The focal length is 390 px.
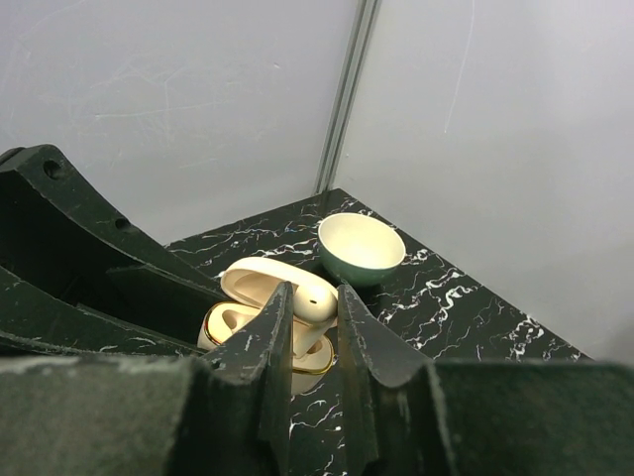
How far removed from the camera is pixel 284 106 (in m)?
0.730

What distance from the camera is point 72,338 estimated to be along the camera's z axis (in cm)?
12.1

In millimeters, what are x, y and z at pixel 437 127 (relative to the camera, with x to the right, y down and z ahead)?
(218, -214, 723)

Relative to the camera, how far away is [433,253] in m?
0.816

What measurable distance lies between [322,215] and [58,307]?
723 mm

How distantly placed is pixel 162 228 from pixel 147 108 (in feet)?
0.708

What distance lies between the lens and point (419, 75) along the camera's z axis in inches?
28.04

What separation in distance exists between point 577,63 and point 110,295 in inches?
25.77

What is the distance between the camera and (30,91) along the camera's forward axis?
447 mm

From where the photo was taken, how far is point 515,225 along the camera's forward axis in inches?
26.92

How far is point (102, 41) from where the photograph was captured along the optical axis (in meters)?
0.469

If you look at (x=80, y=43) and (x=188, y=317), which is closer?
(x=188, y=317)

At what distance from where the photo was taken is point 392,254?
67.9 cm

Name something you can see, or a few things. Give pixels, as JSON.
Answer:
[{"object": "open case", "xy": [234, 325]}]

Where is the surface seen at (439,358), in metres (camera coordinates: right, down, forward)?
(0.181, 0.178, 0.592)

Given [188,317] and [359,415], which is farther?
[188,317]

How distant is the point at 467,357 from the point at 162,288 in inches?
22.03

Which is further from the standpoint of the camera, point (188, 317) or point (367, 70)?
point (367, 70)
